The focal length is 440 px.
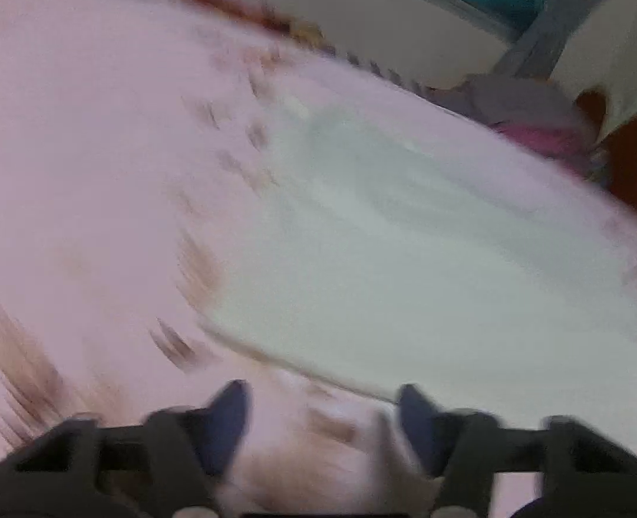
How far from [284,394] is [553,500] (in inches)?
4.66

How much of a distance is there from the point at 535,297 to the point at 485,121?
4.402 ft

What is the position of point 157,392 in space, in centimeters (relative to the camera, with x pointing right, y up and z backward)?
(-5.7, -4.6, -14.3)

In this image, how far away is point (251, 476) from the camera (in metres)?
0.134

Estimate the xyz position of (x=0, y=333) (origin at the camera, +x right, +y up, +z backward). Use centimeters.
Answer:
(-11.9, -2.5, -13.1)

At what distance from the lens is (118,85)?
295 mm

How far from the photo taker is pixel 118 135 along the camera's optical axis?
25.0 centimetres

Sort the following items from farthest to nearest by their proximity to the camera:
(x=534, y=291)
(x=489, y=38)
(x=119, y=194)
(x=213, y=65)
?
(x=489, y=38), (x=213, y=65), (x=534, y=291), (x=119, y=194)

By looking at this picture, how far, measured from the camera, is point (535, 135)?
4.464ft

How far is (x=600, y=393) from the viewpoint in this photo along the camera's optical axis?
24.2 centimetres

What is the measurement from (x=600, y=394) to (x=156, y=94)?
386 mm

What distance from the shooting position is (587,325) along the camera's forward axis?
30.1 cm

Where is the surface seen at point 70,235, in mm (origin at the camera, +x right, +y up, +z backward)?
(-113, 12, -179)

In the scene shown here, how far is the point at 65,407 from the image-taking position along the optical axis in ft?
0.409

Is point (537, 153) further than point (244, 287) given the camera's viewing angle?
Yes

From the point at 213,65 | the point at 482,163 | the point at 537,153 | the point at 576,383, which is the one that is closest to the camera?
the point at 576,383

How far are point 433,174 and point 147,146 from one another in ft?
0.805

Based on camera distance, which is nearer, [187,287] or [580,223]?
[187,287]

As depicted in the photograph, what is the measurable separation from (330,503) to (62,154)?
0.736 ft

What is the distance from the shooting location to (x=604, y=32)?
159.9 cm

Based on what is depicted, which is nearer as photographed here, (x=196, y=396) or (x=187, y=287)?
(x=196, y=396)

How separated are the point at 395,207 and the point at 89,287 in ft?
0.684

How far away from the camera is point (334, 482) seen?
0.143m
